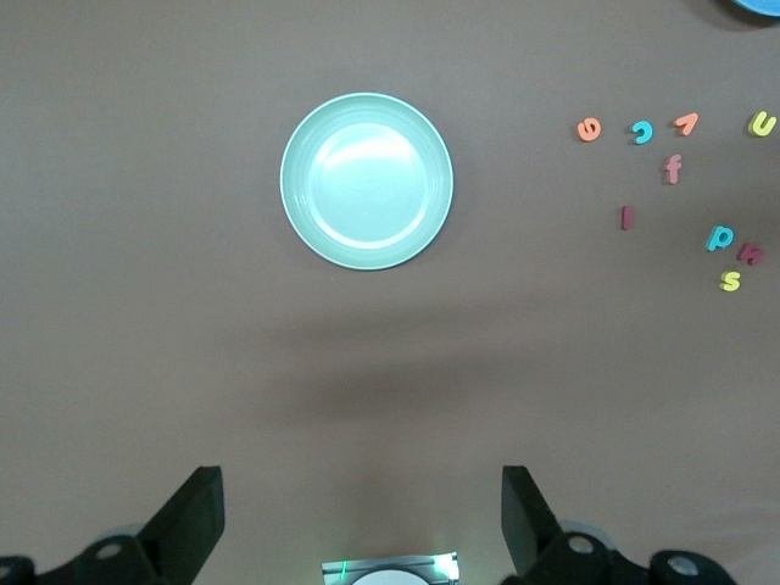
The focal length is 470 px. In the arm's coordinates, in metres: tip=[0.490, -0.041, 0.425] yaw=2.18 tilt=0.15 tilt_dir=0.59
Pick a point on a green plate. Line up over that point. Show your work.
Green plate: pixel (365, 179)
Going straight down, the gripper lands at: (385, 268)
Offset right in the image ≈ -0.023 m
Offset up in the image ≈ 0.104 m
Image right, in the arm's axes = (cos(yaw), sin(yaw)) = (cos(2.18), sin(2.18)) = (-0.572, 0.820)
Image up, in the arm's axes = (-sin(yaw), cos(yaw)) = (-0.820, -0.572)
Move = offset right × image right + offset up × image up = -0.023 × (-0.572, 0.820) + 0.104 × (-0.820, -0.572) = (-0.072, -0.078) m
Target = tip + move = (0.490, -0.041) + (-0.072, -0.078) = (0.418, -0.119) m
Distance to move = √((-0.072)² + (-0.078)²) = 0.106 m
Lined up before the move (within 0.02 m)? 0.106 ≥ 0.02, so no
